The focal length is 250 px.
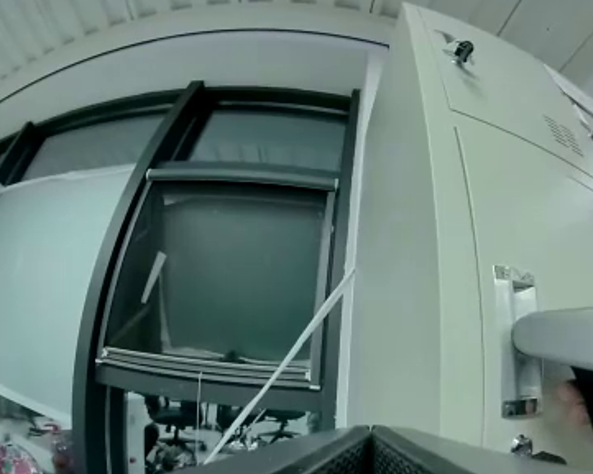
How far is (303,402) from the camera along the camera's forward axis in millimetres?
694

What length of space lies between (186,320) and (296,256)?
538 millimetres

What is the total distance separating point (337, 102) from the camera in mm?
1445

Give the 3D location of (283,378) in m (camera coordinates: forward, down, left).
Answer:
(0.736, 0.452, 0.062)

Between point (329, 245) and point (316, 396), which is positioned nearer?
point (316, 396)

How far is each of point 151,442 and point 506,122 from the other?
4.461 feet

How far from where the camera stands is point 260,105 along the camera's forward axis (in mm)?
1544

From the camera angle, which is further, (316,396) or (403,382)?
(316,396)

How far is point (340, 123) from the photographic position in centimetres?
147.3

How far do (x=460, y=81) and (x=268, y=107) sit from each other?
4.793 ft

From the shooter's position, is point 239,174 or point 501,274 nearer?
point 501,274

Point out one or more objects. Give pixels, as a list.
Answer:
- dark-framed window (232, 274)

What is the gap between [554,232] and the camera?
0.154 m

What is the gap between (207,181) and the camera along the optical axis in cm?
114.6

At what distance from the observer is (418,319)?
0.163 m

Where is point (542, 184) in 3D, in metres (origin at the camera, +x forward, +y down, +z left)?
(0.181, -0.072, -0.242)

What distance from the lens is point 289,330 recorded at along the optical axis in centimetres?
94.4

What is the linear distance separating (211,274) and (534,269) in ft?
3.581
